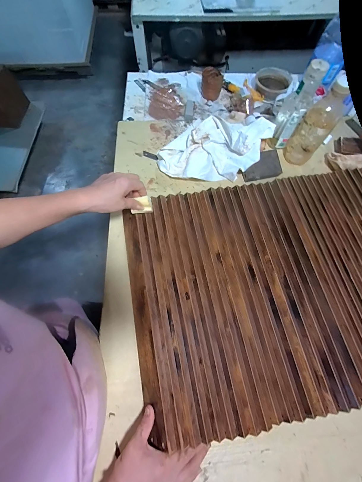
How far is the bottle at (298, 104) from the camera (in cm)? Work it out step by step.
Endpoints: (326, 61), (271, 146)
Actual span ≈ 26.1 cm
Span in the image = √((326 − 271)² + (146 − 61)²) = 101 px
Focal length ≈ 200 px
Depth = focal length × actual span ÷ span in the image = 200 × 26.1 ÷ 101 = 51.7 cm
